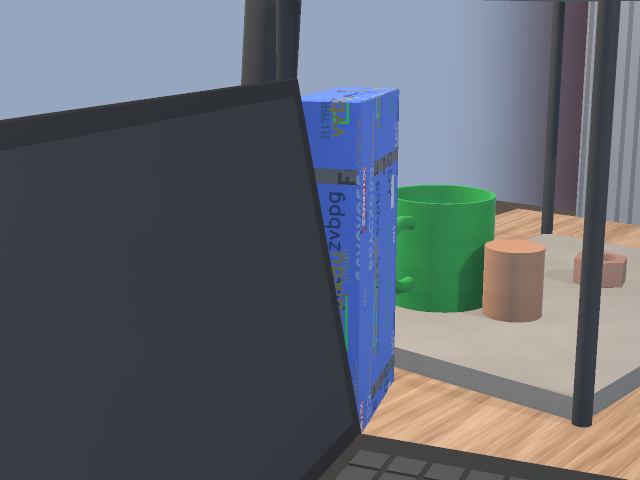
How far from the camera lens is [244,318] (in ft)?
1.352

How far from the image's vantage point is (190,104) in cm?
39.1

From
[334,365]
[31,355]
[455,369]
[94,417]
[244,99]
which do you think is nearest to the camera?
[31,355]

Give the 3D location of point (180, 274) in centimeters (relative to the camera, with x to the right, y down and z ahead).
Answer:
(-5.3, 1.3, 37.1)

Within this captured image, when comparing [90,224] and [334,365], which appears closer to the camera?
[90,224]

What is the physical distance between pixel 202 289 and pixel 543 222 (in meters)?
0.644

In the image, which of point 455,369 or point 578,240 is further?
point 578,240

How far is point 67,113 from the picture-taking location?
0.320 metres

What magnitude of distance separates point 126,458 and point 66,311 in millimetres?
57

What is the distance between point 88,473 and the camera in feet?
1.018

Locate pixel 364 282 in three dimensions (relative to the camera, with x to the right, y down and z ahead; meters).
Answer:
(0.024, 0.023, 0.522)

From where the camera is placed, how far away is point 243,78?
71.4 cm

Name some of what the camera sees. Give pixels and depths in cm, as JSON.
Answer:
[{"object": "cylinder", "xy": [513, 280], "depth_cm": 68.4}]

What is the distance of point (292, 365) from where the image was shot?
1.472 feet

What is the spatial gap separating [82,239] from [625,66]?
3.489 ft

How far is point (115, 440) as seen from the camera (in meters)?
0.324

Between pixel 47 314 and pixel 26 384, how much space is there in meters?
0.023

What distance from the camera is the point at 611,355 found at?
62.4 centimetres
